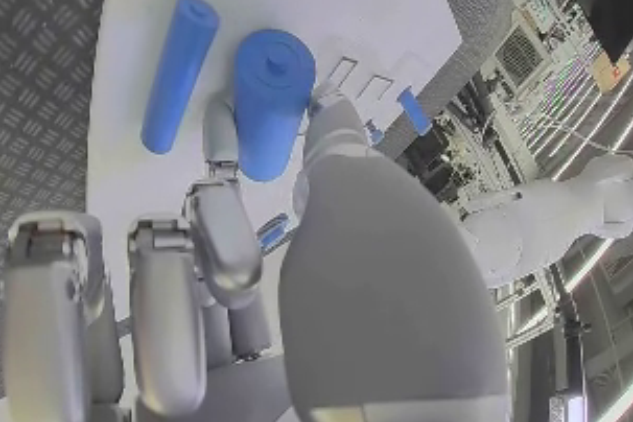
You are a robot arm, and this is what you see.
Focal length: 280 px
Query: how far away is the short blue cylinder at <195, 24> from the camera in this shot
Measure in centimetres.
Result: Somewhere near 7.5 centimetres.
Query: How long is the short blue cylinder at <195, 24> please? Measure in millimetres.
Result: 50 millimetres.
